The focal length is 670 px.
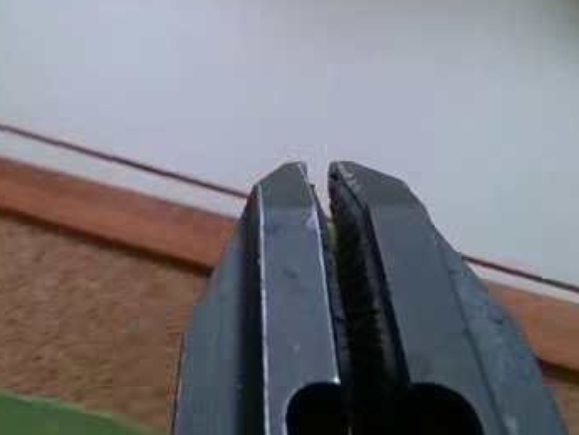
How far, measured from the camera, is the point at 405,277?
2.77 inches

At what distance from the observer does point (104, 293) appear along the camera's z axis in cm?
16.4

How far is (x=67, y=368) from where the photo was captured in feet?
0.494

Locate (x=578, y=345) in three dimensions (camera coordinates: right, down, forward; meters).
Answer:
(0.067, 0.029, 0.167)

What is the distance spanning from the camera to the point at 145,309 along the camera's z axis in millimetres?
162

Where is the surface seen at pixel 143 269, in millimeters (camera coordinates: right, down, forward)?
(-38, 13, 169)

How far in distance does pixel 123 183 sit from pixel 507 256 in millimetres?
106

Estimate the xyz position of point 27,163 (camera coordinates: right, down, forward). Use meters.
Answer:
(-0.077, -0.015, 0.186)

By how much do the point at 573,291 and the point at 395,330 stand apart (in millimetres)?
128

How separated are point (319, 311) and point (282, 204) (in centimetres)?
1.7

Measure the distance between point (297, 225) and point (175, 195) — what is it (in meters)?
0.112

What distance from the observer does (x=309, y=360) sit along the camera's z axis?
0.207 ft

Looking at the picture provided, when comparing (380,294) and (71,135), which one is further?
(71,135)

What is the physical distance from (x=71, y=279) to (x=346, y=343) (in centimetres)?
11.5

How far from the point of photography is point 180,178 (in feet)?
0.616

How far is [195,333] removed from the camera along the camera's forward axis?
0.230 feet

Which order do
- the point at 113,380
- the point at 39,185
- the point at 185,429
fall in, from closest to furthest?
the point at 185,429 < the point at 113,380 < the point at 39,185

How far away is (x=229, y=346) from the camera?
6.5cm

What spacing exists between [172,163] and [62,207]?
3.4 centimetres

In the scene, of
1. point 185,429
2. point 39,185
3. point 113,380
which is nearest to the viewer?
point 185,429

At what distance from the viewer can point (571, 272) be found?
0.601ft

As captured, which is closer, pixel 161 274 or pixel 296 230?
pixel 296 230
